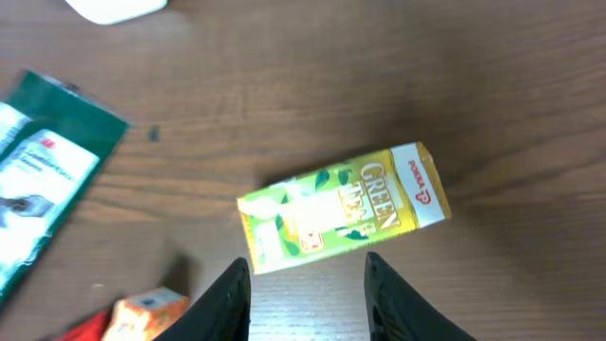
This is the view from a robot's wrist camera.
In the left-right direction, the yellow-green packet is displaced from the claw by 1.5 inches right.
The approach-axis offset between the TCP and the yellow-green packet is 3.8 inches.
